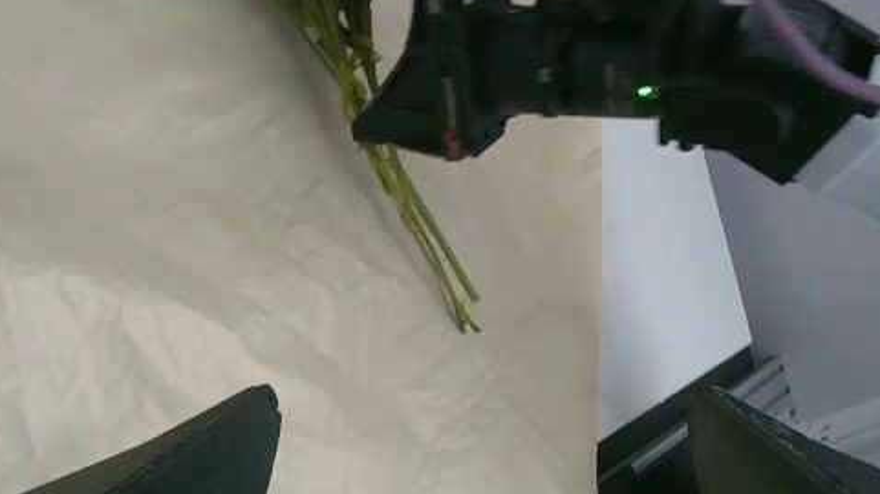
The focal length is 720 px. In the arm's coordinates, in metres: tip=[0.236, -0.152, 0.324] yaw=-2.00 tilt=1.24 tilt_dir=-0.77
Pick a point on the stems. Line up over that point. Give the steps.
Stems: pixel (430, 242)
Where the gripper would land: (75, 444)
Gap right in the image ≈ 0.220 m
Gap up in the image ≈ 0.154 m
Image right, in the arm's axes = (cos(yaw), sin(yaw)) = (cos(-2.00), sin(-2.00)) = (-0.416, -0.909)
Image up, in the arm's axes = (-sin(yaw), cos(yaw)) = (0.909, -0.416)
Move = gap right × image right + gap up × image up = 0.220 × (-0.416, -0.909) + 0.154 × (0.909, -0.416) = (0.048, -0.264) m
Target = tip + move = (0.236, -0.152) + (0.048, -0.264) = (0.284, -0.416) m
Length of the move = √(0.048² + (-0.264)²) = 0.268 m
Lined up already (within 0.02 m)? 0.268 ≥ 0.02, so no
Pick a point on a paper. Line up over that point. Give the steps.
Paper: pixel (174, 288)
Where the gripper would land: (75, 444)
Gap right in the image ≈ 0.040 m
Gap up in the image ≈ 0.089 m
Image right, in the arm's axes = (cos(yaw), sin(yaw)) = (cos(-2.00), sin(-2.00)) = (-0.416, -0.909)
Image up, in the arm's axes = (-sin(yaw), cos(yaw)) = (0.909, -0.416)
Move = gap right × image right + gap up × image up = 0.040 × (-0.416, -0.909) + 0.089 × (0.909, -0.416) = (0.064, -0.073) m
Target = tip + move = (0.236, -0.152) + (0.064, -0.073) = (0.300, -0.225) m
Length of the move = √(0.064² + (-0.073)²) = 0.097 m
Lined up already (within 0.02 m)? 0.097 ≥ 0.02, so no
